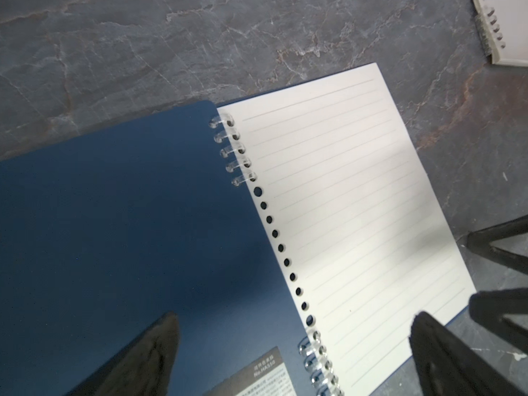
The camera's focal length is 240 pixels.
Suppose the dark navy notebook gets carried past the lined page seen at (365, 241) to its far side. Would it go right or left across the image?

right

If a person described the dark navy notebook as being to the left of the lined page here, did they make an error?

no

